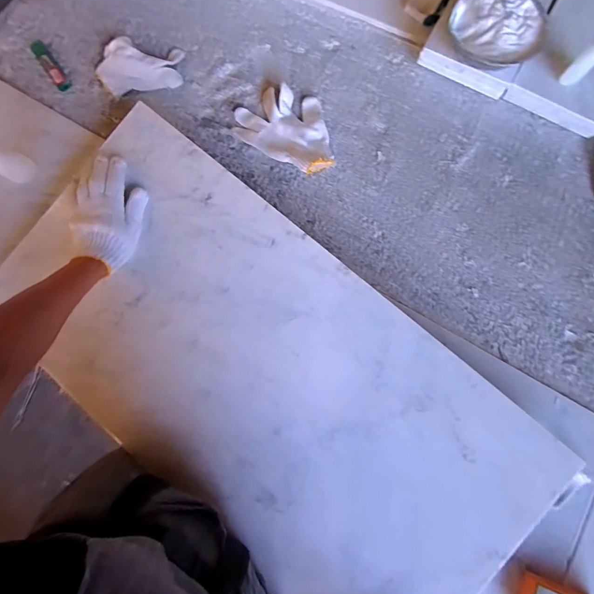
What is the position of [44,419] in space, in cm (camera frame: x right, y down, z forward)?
(-91.6, 43.5, 138.8)

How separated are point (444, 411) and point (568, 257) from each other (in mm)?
324

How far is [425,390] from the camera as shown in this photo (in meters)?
0.504

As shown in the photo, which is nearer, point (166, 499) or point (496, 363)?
point (166, 499)

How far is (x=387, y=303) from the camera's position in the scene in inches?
19.79

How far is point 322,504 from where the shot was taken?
1.710 ft

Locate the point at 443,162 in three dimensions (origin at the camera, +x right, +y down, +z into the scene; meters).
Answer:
(0.245, -0.226, 0.596)

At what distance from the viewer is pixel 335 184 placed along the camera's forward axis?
0.598 metres

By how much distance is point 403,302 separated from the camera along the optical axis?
56.7 cm

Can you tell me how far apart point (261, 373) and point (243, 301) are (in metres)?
0.104

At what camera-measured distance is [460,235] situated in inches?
22.88

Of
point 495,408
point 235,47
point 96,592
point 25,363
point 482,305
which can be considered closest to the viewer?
point 96,592

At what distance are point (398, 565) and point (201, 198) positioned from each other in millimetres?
566

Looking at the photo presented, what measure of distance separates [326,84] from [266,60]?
121 mm

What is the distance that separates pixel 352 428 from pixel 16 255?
56.9 cm

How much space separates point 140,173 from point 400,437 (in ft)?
1.737

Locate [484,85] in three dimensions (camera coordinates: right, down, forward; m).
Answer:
(0.316, -0.357, 0.586)

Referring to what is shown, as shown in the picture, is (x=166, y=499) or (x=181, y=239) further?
(x=181, y=239)

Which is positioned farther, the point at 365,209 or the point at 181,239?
the point at 365,209

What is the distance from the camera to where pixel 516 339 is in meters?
0.555

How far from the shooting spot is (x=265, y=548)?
522 mm

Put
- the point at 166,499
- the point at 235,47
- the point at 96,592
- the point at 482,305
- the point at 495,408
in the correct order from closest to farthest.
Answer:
1. the point at 96,592
2. the point at 166,499
3. the point at 495,408
4. the point at 482,305
5. the point at 235,47

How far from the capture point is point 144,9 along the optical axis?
655mm
